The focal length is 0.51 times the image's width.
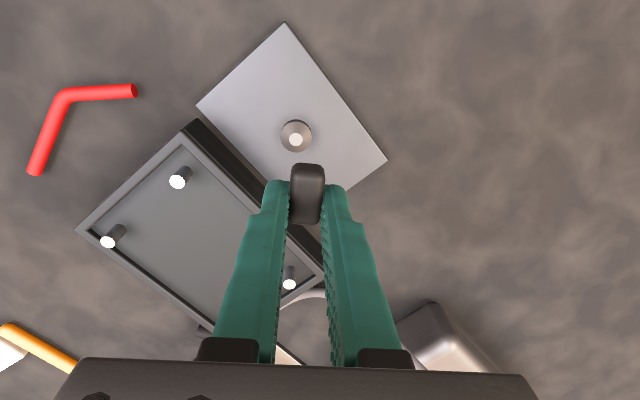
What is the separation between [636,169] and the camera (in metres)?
0.291

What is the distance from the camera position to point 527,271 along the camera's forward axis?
33.6cm

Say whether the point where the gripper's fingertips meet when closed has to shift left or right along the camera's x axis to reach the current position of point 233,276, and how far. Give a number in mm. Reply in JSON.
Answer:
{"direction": "left", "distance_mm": 17}

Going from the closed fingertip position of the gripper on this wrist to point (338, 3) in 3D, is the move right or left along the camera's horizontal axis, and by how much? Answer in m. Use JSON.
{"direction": "right", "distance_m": 0.020}

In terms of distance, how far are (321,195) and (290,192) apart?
0.014 metres

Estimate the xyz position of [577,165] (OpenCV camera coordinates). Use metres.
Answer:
(0.222, -0.030, 0.287)

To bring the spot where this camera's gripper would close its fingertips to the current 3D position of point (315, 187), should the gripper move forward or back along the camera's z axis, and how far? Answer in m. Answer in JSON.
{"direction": "back", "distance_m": 0.019}

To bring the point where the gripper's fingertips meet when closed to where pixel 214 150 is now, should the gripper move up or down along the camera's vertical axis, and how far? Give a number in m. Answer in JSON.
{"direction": "up", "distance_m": 0.035}

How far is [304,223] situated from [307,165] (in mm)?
27

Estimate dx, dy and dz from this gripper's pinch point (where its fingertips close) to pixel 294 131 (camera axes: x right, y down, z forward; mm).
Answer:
(-11, -49, 77)

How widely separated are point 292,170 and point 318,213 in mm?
23

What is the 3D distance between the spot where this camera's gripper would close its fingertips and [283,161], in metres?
0.107

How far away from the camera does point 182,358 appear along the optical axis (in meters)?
0.370

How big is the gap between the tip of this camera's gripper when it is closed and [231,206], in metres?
0.103

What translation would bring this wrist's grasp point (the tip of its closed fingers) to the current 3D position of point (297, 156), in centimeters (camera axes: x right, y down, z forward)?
(-1.0, -3.4, 9.9)

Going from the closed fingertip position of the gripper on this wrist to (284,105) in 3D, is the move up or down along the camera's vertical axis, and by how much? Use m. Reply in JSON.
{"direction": "up", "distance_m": 0.069}

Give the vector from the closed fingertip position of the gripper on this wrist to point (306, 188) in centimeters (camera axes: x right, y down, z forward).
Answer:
(0.2, -0.4, -1.9)

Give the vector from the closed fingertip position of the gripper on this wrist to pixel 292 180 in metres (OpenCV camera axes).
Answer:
(-0.005, -0.007, -0.019)

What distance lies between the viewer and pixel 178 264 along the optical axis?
273 mm

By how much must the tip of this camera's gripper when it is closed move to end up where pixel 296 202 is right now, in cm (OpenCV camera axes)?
(-0.3, 0.2, -1.6)
